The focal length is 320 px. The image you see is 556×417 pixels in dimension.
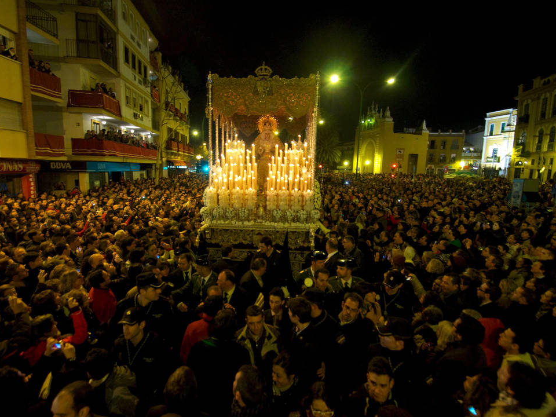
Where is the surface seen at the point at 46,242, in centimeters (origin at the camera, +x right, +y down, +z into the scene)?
(-429, 64, 591)

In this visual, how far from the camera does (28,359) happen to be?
9.42 feet

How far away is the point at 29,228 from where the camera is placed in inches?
306

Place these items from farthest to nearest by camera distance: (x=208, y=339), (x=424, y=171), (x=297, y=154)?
1. (x=424, y=171)
2. (x=297, y=154)
3. (x=208, y=339)

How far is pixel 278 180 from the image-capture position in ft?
31.9

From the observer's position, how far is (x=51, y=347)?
112 inches

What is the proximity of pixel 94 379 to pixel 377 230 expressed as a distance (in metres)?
7.35

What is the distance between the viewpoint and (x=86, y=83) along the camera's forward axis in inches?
786

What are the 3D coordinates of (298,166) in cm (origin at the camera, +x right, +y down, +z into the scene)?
(63, -130, 993)

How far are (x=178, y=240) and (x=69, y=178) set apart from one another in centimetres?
1691

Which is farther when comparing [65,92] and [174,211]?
[65,92]

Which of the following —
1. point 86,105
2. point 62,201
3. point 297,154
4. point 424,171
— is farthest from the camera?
point 424,171

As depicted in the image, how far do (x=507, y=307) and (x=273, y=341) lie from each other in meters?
2.88

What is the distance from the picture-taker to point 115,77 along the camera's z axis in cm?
2259

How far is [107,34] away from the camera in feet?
70.6

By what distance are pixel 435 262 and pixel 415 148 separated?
60.5 metres

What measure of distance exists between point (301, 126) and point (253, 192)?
459 centimetres

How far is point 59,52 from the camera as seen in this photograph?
18.9m

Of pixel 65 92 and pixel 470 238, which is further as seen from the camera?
pixel 65 92

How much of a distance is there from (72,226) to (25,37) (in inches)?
486

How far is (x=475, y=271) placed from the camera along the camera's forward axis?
4.70 metres

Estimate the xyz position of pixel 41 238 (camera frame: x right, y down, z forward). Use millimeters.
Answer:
(-4785, 615, 6436)

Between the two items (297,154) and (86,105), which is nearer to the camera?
(297,154)
